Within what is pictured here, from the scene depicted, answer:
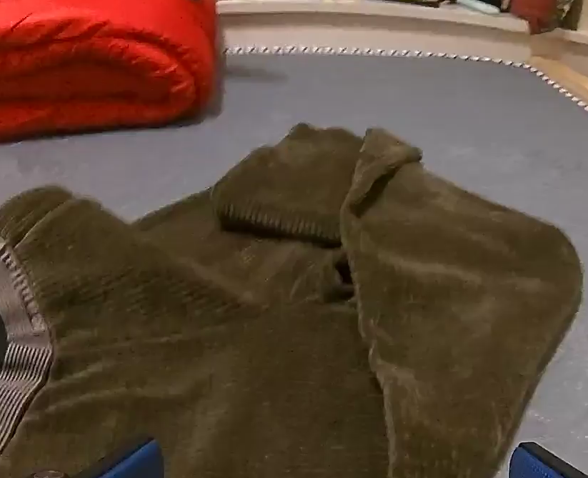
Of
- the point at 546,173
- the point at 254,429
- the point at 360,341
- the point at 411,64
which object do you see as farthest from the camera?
the point at 411,64

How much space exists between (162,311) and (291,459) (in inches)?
6.64

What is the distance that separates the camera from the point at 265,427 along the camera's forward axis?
0.35 metres

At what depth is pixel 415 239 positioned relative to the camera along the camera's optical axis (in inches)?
19.42

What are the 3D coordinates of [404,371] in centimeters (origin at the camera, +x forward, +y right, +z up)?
(36.1, 7.6, -9.1)

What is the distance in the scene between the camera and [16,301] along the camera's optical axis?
0.42 metres

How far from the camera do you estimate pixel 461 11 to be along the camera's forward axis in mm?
1327

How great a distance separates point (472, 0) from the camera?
4.610 ft

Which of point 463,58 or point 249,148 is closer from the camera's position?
point 249,148

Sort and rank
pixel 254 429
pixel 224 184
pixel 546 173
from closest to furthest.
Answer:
pixel 254 429 < pixel 224 184 < pixel 546 173

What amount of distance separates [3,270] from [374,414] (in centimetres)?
34.1

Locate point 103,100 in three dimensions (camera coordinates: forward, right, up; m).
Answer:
(0.855, -0.322, 0.242)

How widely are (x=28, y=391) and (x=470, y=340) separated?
337 mm

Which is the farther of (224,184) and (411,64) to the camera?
(411,64)

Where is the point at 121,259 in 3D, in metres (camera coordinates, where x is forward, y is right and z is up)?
(0.448, -0.148, -0.015)

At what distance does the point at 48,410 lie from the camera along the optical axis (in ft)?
1.12

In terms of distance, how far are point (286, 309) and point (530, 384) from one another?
0.20 m

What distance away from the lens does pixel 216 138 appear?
83.1cm

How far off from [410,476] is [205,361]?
0.18 m

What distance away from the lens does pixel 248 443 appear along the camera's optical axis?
0.33 m

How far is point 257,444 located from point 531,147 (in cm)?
72.1

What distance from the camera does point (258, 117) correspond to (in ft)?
2.98

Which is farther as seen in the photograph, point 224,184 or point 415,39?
point 415,39
